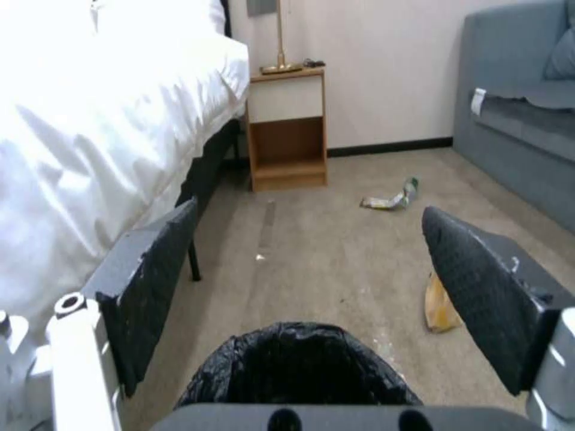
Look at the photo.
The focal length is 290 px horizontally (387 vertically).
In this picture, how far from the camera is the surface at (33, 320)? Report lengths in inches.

12.0 inches

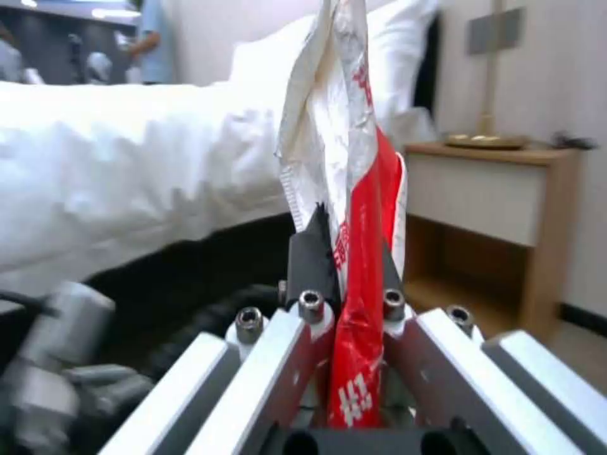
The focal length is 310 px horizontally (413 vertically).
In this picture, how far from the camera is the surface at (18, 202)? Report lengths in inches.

17.0 inches

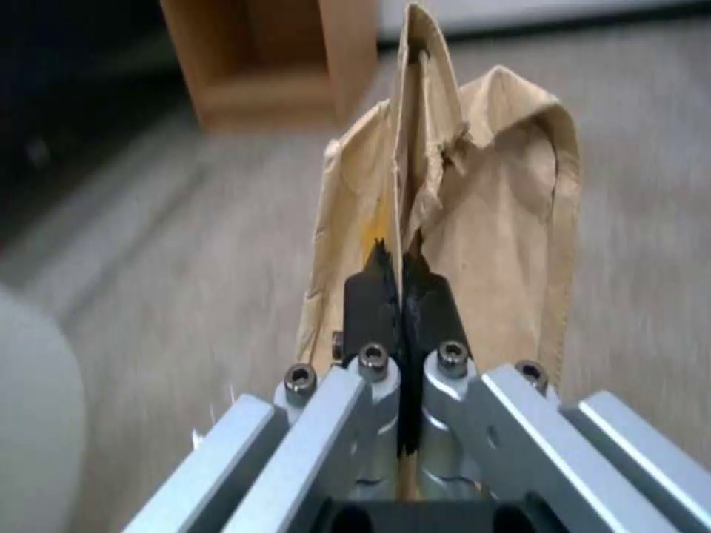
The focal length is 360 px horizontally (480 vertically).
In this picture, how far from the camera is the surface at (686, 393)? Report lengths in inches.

13.6 inches

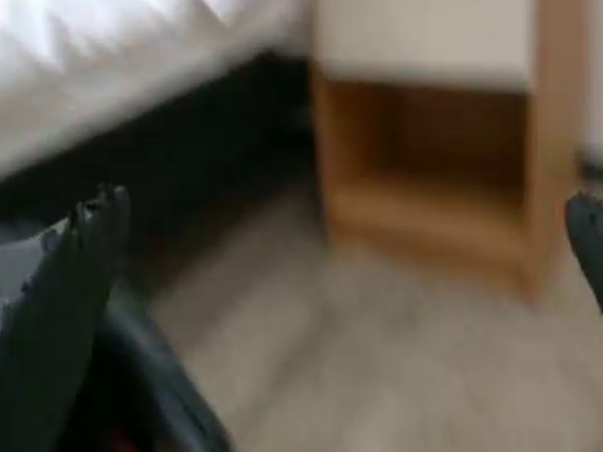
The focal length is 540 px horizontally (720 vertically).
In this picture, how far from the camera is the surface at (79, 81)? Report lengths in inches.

25.6 inches

